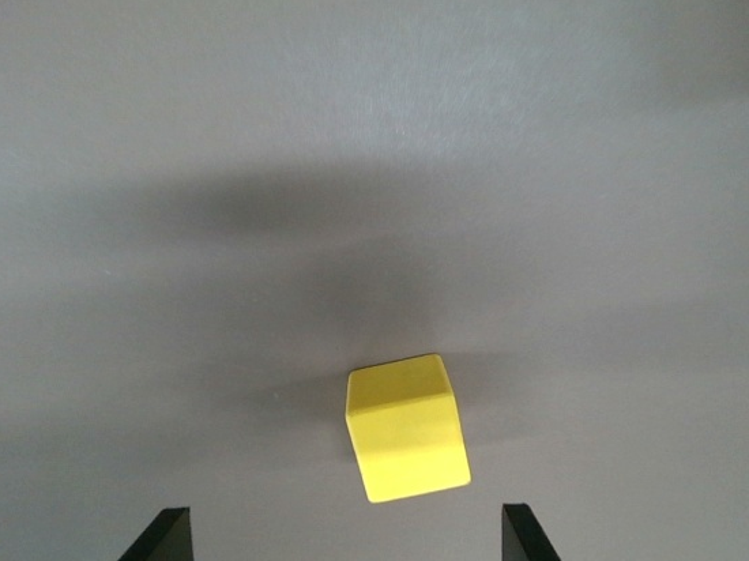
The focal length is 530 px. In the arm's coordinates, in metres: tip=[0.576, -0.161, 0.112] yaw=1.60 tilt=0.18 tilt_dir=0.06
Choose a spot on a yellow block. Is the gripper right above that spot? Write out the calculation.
Yellow block: pixel (401, 409)
Where the gripper would land: (354, 407)
Gap right in the picture ~ 0.020 m
Gap up in the picture ~ 0.001 m
Picture right, in the arm's axes = (cos(yaw), sin(yaw)) = (cos(1.60), sin(1.60)) = (-0.029, 1.000)
Picture up, in the arm's axes = (-sin(yaw), cos(yaw)) = (-1.000, -0.029)
Move = gap right * picture right + gap up * picture up = 0.020 * (-0.029, 1.000) + 0.001 * (-1.000, -0.029) = (-0.002, 0.020) m
New position = tip + move = (0.576, -0.161) + (-0.002, 0.020) = (0.574, -0.141) m
Length of the move = sqrt((-0.002)**2 + 0.020**2) = 0.02010 m
Lined up (within 0.02 m)? 0.02010 >= 0.02, so no
